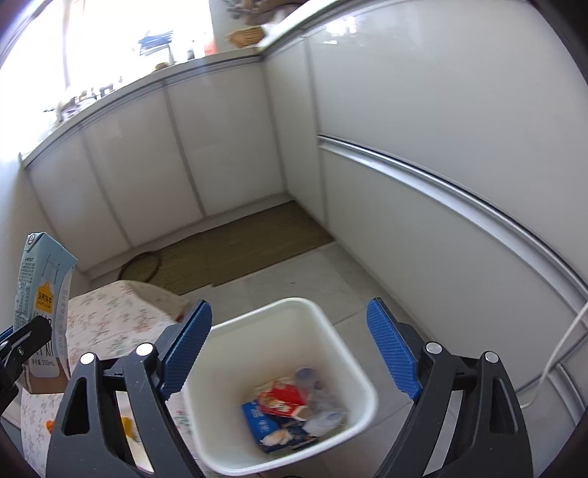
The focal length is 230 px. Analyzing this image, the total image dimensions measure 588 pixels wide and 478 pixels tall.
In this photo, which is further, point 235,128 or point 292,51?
point 235,128

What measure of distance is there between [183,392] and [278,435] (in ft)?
0.773

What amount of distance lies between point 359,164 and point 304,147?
0.290 meters

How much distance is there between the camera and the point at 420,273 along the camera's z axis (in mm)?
395

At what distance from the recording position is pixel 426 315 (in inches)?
15.97

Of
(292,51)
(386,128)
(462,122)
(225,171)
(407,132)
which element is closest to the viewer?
(462,122)

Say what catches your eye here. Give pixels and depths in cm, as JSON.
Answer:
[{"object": "white trash bin", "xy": [352, 368], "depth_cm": 23.8}, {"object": "red carton", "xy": [283, 399], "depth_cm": 35.9}, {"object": "brown mat", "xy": [242, 246], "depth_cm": 91.0}]

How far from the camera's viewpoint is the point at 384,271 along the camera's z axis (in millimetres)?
529

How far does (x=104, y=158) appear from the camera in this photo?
64.2cm

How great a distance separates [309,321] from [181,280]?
0.647m

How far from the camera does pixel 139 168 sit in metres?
0.738

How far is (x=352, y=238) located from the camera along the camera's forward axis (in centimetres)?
62.6

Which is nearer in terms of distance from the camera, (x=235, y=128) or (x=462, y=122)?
(x=462, y=122)

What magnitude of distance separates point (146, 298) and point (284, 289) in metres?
0.417

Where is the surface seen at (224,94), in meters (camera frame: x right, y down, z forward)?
(-0.255, -0.583, 0.725)

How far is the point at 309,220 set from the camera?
99.0 centimetres

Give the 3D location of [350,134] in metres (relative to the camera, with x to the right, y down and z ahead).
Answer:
(0.135, -0.242, 0.448)

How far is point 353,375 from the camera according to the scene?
9.24 inches
